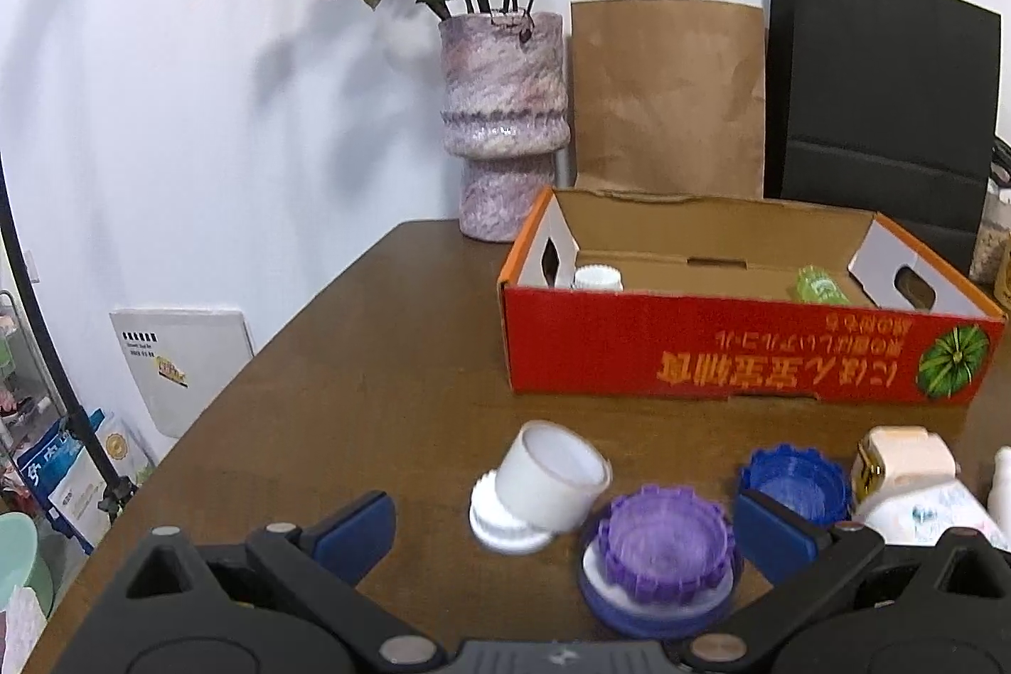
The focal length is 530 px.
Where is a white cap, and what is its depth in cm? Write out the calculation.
Location: (610, 273)
Edge pixels: (574, 278), (621, 278)
Apparent size = 621 − 574 = 47 px
Actual size ≈ 3.7 cm
Depth = focal length × actual size ÷ apparent size = 530 × 3.7 ÷ 47 = 41.7 cm
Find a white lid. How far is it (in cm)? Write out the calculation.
Location: (503, 533)
Edge pixels: (472, 490), (530, 553)
Apparent size = √((530 − 472)² + (553 − 490)²) = 86 px
Actual size ≈ 3.7 cm
Depth = focal length × actual size ÷ apparent size = 530 × 3.7 ÷ 86 = 22.8 cm
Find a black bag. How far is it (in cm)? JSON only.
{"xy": [882, 71], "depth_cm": 39.3}
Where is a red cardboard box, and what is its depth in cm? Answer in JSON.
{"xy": [709, 318], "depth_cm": 27.5}
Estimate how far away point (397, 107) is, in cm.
57.9
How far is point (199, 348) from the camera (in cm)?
81.0
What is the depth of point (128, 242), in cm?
71.9
